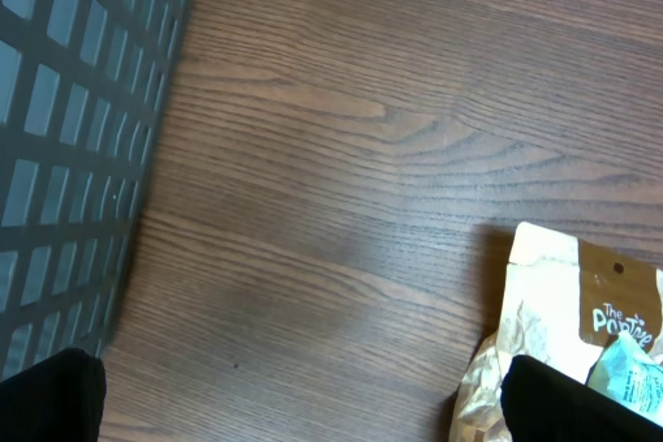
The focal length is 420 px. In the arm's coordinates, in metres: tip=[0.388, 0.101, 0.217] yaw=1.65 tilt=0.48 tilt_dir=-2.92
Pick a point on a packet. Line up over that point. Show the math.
Packet: pixel (642, 385)
Where the gripper would land: (317, 274)
Gap right in the image ≈ 0.185 m
Gap up in the image ≈ -0.053 m
Image right, in the arm's axes = (cos(yaw), sin(yaw)) = (cos(1.65), sin(1.65)) = (-0.079, 0.997)
Image up, in the arm's axes = (-sin(yaw), cos(yaw)) = (-0.997, -0.079)
Move = gap right × image right + gap up × image up = 0.185 × (-0.079, 0.997) + (-0.053) × (-0.997, -0.079) = (0.038, 0.189) m
Target = tip + move = (0.388, 0.101) + (0.038, 0.189) = (0.426, 0.290) m
Length of the move = √(0.038² + 0.189²) = 0.193 m
Lined up already (within 0.02 m)? 0.193 ≥ 0.02, so no
